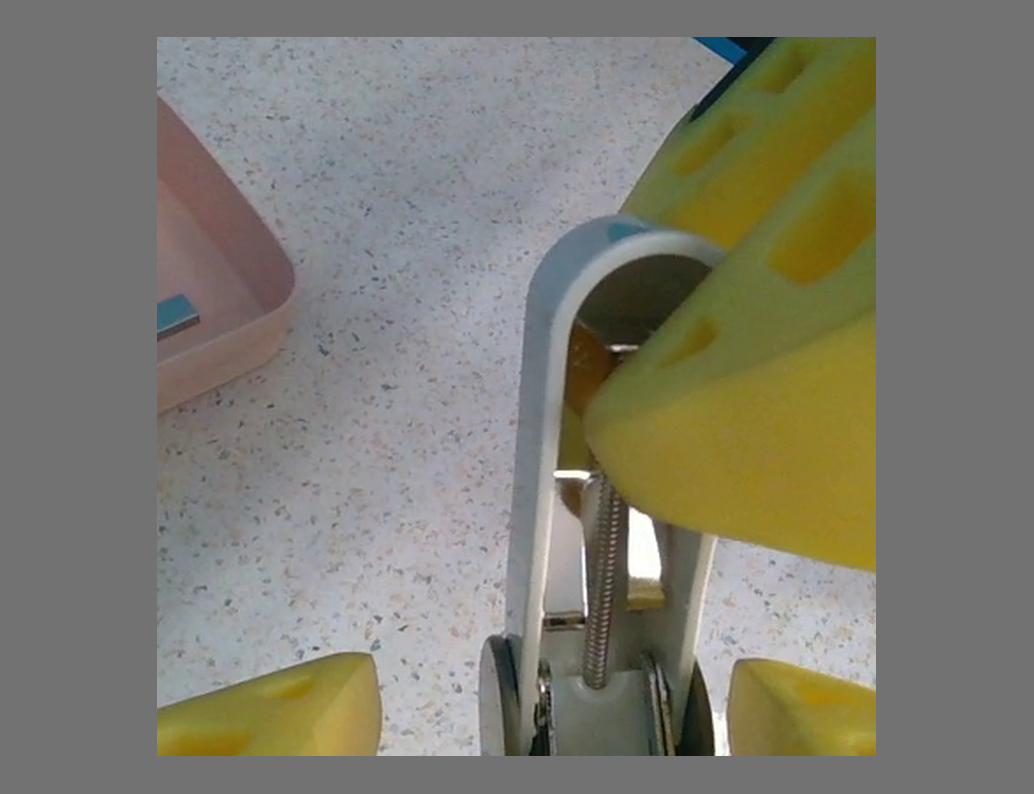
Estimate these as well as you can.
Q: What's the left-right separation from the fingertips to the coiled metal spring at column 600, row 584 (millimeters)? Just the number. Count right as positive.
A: 6
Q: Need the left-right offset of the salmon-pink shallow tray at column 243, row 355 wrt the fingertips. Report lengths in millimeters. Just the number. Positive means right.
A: -120
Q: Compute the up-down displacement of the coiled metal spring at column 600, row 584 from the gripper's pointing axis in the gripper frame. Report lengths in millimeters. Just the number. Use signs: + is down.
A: -21
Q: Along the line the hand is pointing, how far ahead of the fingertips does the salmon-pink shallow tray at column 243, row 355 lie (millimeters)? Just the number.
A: 182
